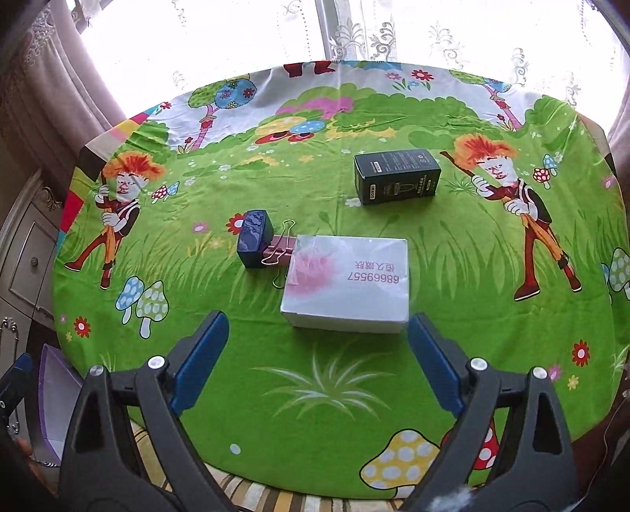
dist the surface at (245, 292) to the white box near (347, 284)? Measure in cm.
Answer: About 10.0cm, straight-line.
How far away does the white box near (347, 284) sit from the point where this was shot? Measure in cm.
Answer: Its depth is about 16.4cm.
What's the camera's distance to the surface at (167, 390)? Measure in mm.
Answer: It's 63mm away.
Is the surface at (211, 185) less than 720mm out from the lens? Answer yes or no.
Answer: yes
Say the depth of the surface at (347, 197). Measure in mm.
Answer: About 256mm.
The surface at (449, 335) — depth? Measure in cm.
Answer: Approximately 16.2cm.
